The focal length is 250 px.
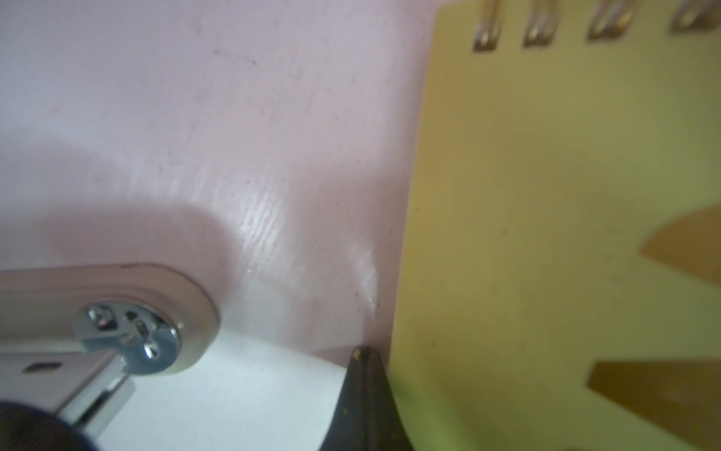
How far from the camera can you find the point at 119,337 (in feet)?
0.243

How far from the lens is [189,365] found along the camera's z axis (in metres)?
0.082

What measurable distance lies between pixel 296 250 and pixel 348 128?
0.121 feet

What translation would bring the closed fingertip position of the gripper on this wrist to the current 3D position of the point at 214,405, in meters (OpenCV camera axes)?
(-0.057, 0.016, 0.003)

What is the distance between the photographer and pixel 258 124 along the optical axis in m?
0.063

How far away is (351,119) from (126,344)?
9.0 centimetres

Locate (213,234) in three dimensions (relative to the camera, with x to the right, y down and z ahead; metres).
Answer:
(-0.043, 0.003, 0.073)

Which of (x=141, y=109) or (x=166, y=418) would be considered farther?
(x=166, y=418)

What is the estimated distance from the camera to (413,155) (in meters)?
0.069

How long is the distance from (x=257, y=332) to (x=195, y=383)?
0.110ft

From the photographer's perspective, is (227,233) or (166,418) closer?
(227,233)

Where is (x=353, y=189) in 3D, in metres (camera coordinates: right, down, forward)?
(-0.002, -0.009, 0.071)

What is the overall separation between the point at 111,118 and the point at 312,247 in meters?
0.057

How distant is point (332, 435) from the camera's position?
60 millimetres

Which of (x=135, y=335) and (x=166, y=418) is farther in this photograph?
(x=166, y=418)

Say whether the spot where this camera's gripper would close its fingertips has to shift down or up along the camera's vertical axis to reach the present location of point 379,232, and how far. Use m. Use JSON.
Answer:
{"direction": "up", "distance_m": 0.048}

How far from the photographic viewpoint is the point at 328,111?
0.207ft

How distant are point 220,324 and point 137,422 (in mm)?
60

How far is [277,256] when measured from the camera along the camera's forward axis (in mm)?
77

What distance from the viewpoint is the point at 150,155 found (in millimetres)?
64

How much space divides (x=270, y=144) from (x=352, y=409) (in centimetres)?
6.8

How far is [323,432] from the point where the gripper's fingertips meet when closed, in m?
0.040

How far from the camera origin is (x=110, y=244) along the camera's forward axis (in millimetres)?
72

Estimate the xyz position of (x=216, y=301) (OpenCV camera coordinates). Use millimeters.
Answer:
(-47, 24, 81)
